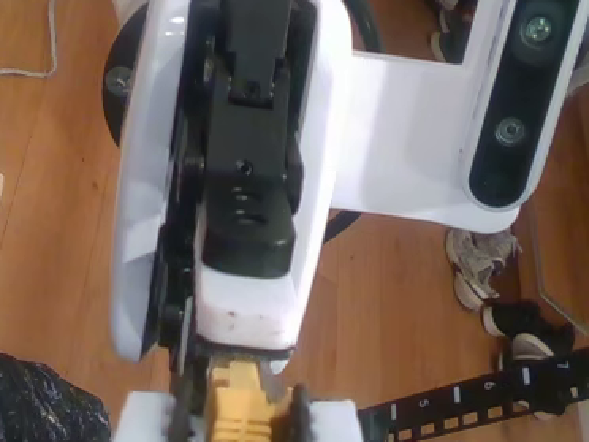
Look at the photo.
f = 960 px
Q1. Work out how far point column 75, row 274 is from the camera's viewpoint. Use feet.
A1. 6 feet

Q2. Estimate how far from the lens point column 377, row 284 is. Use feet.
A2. 8 feet

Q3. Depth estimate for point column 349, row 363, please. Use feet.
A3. 8 feet

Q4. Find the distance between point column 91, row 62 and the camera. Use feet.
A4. 7 feet

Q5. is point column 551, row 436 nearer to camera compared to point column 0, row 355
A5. no

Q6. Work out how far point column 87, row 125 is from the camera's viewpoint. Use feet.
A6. 7 feet

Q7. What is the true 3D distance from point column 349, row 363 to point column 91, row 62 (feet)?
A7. 3 feet

